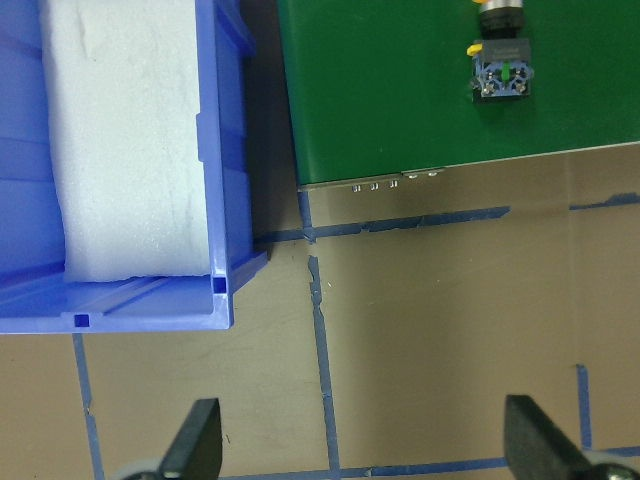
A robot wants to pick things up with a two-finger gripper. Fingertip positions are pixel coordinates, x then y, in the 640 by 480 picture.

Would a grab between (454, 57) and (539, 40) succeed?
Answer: Yes

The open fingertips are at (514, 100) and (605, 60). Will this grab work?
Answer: No

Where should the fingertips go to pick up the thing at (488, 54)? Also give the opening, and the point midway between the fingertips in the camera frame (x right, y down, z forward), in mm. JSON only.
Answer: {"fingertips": [[457, 91], [549, 55]], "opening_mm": 70, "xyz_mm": [132, -123, 339]}

